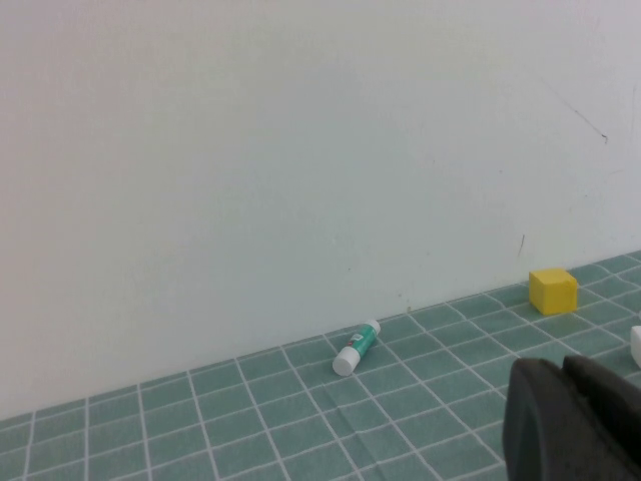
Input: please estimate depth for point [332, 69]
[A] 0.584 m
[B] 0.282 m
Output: A
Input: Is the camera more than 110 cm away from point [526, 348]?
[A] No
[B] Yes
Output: A
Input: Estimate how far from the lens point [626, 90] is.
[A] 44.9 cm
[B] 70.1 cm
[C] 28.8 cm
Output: B
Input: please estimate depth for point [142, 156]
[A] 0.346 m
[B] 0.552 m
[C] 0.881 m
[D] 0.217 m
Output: B
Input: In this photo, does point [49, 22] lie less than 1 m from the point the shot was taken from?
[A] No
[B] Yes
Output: B
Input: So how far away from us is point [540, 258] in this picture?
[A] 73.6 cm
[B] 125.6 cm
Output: A
